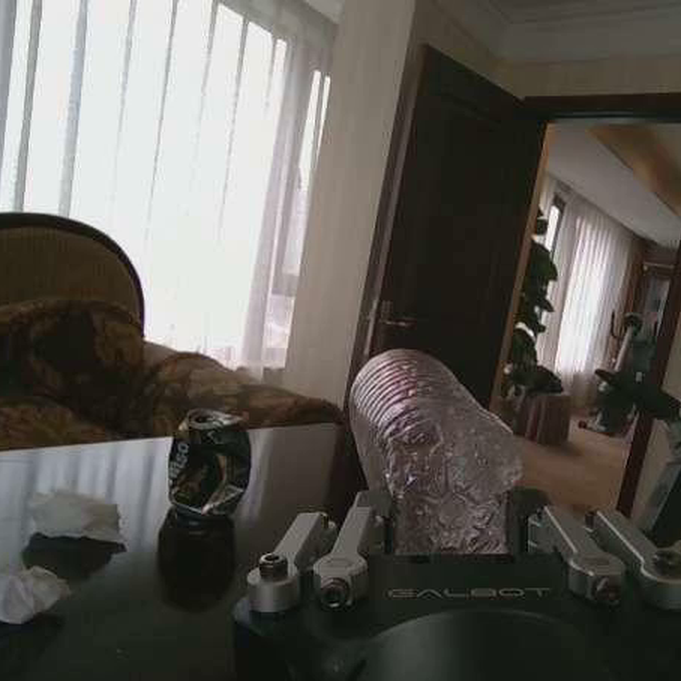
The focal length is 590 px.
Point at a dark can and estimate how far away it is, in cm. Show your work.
Pixel: (209, 468)
Endpoints: (168, 464), (249, 464)
Span in the image = 249 - 168 = 81 px
Real span ~ 7.4 cm
Distance = focal length * real span / span in the image = 590 * 7.4 / 81 = 53.9 cm
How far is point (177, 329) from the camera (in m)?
2.571
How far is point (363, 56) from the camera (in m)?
2.403
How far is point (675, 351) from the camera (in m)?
2.302
